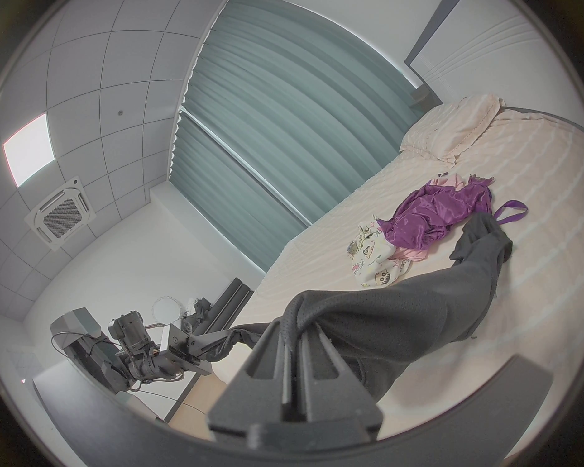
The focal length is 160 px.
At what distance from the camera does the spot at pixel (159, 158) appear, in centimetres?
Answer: Looking through the camera, the spot at pixel (159, 158) is about 211.7 centimetres away.
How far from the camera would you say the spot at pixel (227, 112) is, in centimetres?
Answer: The spot at pixel (227, 112) is at a depth of 157.1 centimetres.
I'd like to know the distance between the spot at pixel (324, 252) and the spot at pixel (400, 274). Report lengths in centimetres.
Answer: A straight line from the spot at pixel (324, 252) to the spot at pixel (400, 274) would be 53.2 centimetres long.
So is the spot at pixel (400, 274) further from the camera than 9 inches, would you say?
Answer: yes
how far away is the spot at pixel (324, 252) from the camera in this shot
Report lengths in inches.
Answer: The camera is separated from the spot at pixel (324, 252) by 34.6 inches.
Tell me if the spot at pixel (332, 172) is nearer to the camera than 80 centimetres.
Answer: no
